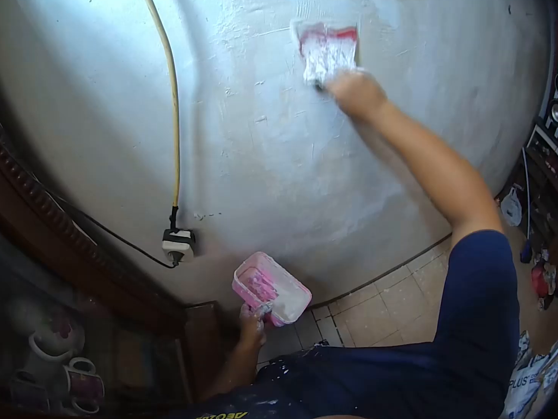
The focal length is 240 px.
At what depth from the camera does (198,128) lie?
1.180 ft

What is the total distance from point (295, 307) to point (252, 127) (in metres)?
0.448

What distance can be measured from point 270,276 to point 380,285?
118.5 cm

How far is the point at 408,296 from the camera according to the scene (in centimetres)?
142.2

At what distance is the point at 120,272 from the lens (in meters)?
0.442

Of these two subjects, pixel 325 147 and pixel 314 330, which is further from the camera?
pixel 314 330

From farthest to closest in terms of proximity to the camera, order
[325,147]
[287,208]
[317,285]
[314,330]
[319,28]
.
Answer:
[314,330] > [317,285] > [287,208] > [325,147] > [319,28]

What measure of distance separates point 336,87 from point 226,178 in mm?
272

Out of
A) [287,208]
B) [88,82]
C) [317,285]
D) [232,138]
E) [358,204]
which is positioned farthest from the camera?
[317,285]

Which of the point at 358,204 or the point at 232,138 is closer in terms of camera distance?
the point at 232,138

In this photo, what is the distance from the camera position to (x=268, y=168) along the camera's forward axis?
1.548ft

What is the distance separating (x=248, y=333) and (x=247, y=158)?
0.365 metres

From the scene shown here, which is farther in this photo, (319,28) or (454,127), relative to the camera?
(454,127)

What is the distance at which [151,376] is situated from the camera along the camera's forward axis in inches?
17.96

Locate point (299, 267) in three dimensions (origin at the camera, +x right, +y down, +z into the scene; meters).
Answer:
(0.078, 0.215, 0.860)

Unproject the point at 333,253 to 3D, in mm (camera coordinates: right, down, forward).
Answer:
(214, 172, 895)

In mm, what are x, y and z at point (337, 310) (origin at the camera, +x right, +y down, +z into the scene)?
(403, 671, 1425)

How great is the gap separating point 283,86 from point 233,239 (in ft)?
1.324

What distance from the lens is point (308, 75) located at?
1.098 feet

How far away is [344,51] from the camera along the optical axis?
12.79 inches

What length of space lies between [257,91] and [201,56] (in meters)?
0.109

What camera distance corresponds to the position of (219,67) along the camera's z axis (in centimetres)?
29.8

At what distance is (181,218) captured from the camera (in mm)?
488
